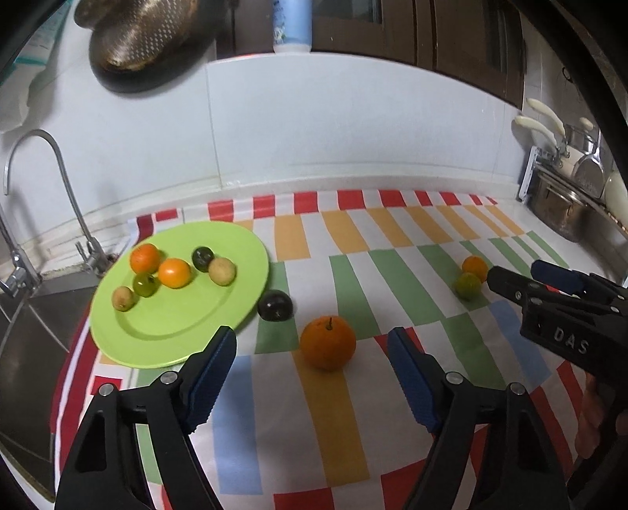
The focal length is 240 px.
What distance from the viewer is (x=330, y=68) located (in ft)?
0.864

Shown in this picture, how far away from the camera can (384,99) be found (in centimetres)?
30.5

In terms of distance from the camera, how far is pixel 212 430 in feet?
0.422

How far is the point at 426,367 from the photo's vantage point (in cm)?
7.8

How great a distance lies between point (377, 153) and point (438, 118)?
0.478ft

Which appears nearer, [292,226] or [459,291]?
[459,291]

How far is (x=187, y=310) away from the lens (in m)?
0.208

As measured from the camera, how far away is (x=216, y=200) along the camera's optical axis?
348 mm

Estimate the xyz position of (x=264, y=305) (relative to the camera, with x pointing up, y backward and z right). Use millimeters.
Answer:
(-32, -194, -38)

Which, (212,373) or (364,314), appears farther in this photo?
(364,314)

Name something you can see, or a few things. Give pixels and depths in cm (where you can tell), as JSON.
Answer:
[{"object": "large orange", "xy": [327, 341], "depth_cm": 15.6}, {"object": "dark plum", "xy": [276, 305], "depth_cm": 19.4}, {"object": "green plate", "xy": [176, 329], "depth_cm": 18.9}, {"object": "sink", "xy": [24, 341]}]

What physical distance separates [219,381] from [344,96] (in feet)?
1.246

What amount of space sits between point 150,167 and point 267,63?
0.783 ft

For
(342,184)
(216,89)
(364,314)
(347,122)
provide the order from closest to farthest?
1. (364,314)
2. (216,89)
3. (347,122)
4. (342,184)

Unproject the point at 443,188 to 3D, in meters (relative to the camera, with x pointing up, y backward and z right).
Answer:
(0.154, -0.406, 0.260)

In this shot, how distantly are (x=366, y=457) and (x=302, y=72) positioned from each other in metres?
0.428

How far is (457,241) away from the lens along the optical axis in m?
0.301

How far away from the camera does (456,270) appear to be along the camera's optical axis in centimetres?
25.3
